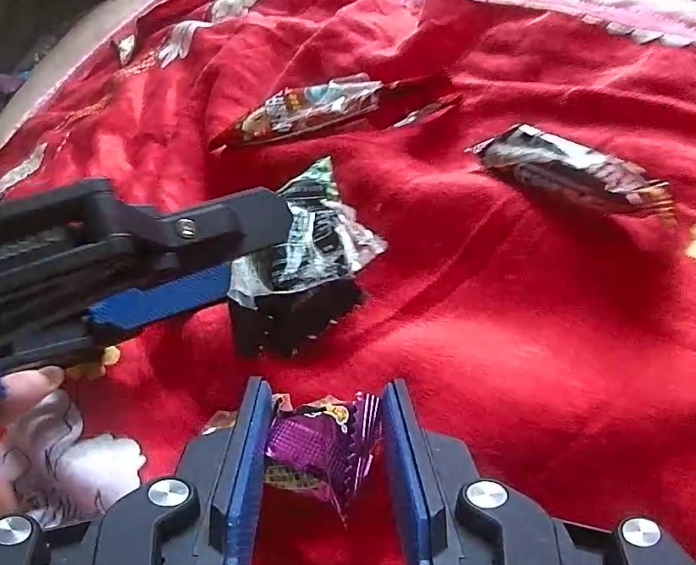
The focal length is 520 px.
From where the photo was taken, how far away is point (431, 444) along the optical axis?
3.77 inches

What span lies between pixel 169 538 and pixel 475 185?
13.3cm

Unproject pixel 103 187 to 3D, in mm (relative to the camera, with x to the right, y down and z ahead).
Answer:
(-51, -20, 99)

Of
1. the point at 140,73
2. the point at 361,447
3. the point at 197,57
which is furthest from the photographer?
the point at 140,73

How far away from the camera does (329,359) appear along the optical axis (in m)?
0.155

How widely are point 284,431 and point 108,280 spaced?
0.174 feet

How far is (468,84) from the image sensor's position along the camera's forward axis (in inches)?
8.08

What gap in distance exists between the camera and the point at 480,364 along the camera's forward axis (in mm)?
128

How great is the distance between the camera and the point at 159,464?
0.534 feet

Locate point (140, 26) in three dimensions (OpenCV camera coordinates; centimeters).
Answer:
(-23.4, -28.9, 50.3)

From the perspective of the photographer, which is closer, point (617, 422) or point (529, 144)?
point (617, 422)

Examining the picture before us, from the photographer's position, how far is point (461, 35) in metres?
0.219

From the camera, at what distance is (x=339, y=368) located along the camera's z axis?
5.95 inches

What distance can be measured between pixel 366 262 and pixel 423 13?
0.144 metres

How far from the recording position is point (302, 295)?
156 millimetres

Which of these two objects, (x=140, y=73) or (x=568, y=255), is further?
(x=140, y=73)

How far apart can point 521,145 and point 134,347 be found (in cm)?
17.0

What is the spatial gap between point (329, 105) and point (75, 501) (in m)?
0.186

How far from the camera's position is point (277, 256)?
0.167 meters

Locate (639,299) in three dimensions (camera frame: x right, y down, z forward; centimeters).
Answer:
(7.7, 0.5, 12.1)

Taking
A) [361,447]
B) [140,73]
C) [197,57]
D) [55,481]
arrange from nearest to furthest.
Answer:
[361,447], [55,481], [197,57], [140,73]

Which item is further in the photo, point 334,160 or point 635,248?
point 334,160
